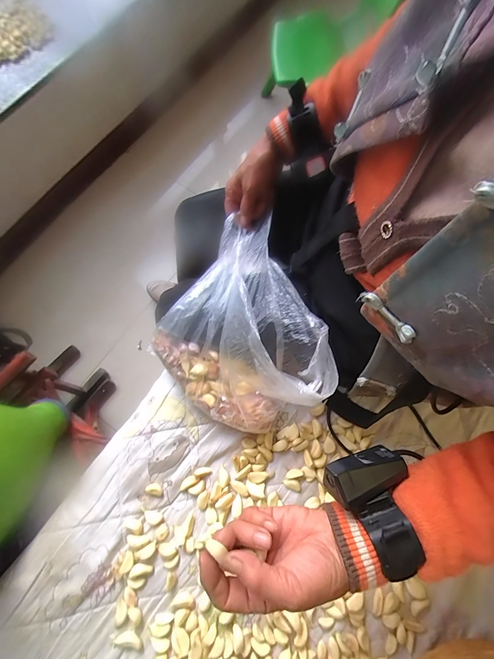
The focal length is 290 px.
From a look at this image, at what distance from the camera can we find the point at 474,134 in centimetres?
15.9

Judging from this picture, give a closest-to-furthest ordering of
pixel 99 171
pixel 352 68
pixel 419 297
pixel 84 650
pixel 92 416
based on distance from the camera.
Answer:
pixel 419 297 < pixel 352 68 < pixel 84 650 < pixel 92 416 < pixel 99 171

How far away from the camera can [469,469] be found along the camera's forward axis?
0.811 feet

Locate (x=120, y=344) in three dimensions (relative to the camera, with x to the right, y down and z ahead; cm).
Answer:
(-41.1, 4.8, 93.7)

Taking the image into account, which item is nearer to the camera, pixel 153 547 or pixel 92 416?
pixel 153 547

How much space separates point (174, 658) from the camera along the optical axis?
0.37m

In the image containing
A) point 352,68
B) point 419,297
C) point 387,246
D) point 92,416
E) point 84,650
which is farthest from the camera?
point 92,416

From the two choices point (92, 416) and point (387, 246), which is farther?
point (92, 416)

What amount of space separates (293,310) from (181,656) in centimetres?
46.5

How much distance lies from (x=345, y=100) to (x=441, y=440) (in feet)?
1.59

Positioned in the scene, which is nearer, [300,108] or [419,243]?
[419,243]

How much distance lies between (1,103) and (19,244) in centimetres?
45.2

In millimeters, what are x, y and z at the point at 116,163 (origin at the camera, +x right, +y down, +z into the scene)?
(-573, -731, 1272)

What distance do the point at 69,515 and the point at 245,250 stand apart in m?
0.46

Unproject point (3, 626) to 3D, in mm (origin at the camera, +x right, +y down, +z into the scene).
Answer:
(-318, 388, 377)

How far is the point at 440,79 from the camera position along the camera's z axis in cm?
15.1

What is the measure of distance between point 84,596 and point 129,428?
0.21 metres

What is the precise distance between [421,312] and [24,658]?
24.20 inches

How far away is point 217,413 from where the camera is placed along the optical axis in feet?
1.34

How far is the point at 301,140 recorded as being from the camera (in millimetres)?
372

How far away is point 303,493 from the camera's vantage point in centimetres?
42.1

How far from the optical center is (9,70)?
0.82m

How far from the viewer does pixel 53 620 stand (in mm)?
379
